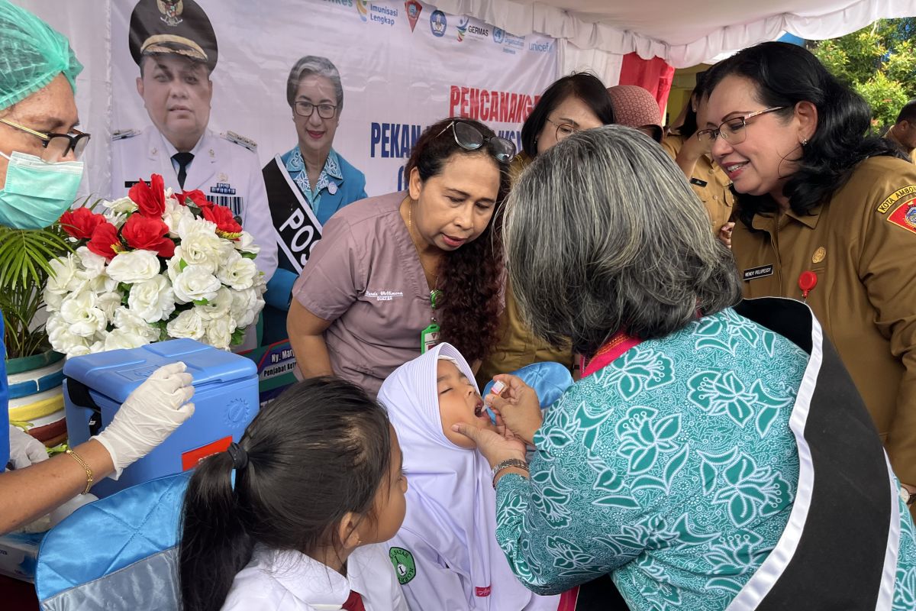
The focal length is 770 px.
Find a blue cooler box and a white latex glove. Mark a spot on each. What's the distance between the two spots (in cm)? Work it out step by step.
Blue cooler box: at (189, 438), depth ≈ 136.8 cm
White latex glove: at (148, 416), depth ≈ 120.4 cm
Gap in the image plane ≈ 6.3 cm
Depth gap = 136.8 − 120.4 = 16.4 cm
Distance = √(gap in the image plane² + depth gap²) = √(6.3² + 16.4²) = 17.6 cm
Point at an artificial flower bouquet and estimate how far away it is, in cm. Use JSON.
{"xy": [152, 273], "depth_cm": 150.6}
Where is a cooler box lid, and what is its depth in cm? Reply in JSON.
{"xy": [149, 359], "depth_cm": 139.1}
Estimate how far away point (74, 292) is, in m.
1.489
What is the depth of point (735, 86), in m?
1.560
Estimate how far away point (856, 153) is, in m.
1.528
